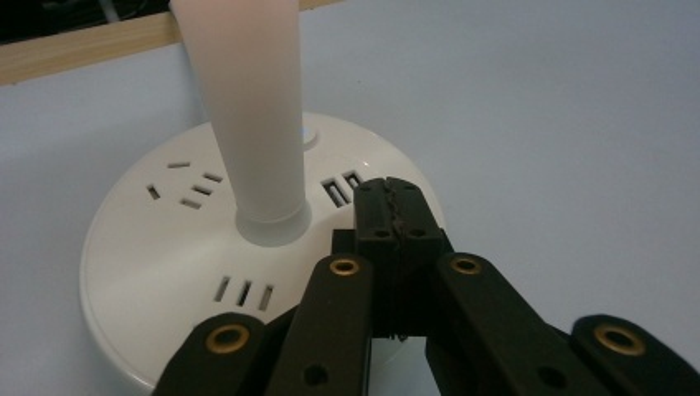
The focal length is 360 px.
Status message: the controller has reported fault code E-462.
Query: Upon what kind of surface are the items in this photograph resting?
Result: They are resting on a smooth, plain, pale bluish-grey surface.
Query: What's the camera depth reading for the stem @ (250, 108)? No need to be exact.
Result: Around 76 mm
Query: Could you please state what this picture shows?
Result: The picture shows a dark gripper in front of a round white device that has socket openings, USB-style ports and an upright white stem.
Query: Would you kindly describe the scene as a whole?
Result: A round white device with slotted openings and a central upright column sits on a pale, smooth surface. A black gripper with brass-coloured rings at its joints extends into view from the bottom. A strip of light wood and a dark area are visible at the upper left.
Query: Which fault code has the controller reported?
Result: The controller has reported fault code E-462.
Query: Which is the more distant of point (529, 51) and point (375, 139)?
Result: Point (529, 51)
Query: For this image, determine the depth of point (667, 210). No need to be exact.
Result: Around 170 mm
